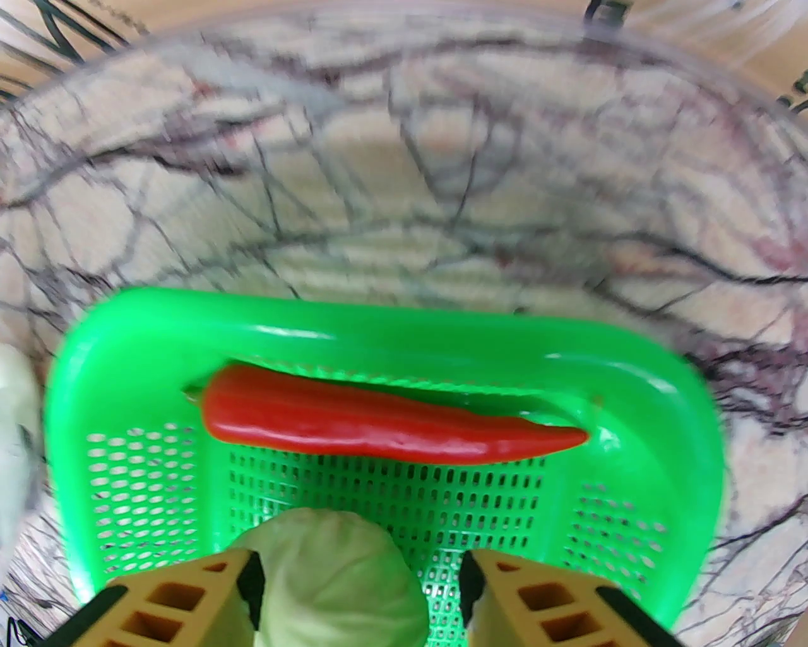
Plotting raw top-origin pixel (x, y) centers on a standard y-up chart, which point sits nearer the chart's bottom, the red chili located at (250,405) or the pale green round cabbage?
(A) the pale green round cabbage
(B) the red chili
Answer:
B
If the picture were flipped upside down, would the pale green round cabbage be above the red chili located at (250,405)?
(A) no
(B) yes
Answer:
B
